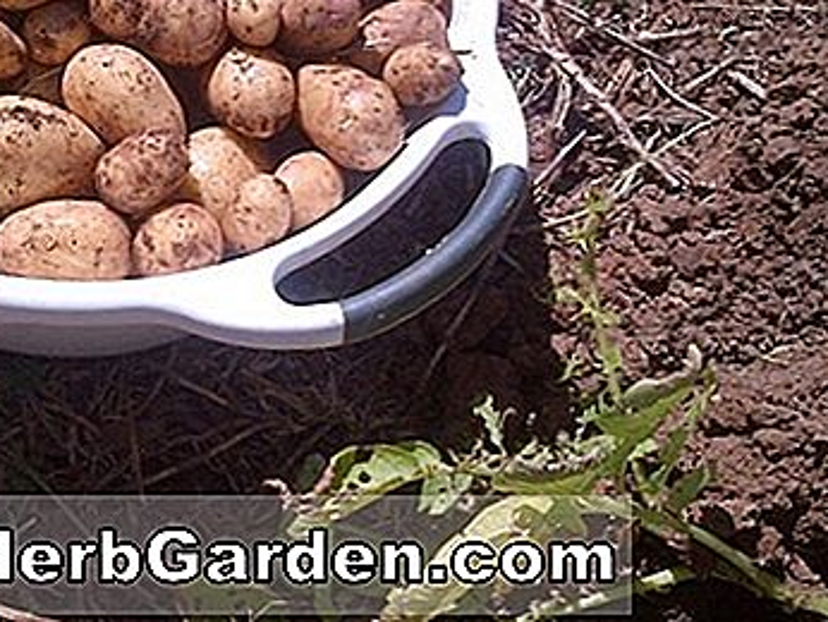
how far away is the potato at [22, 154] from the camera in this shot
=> 119.7 cm.
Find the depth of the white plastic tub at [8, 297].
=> 114.3 cm.
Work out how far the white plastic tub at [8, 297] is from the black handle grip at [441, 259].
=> 18.4 cm.
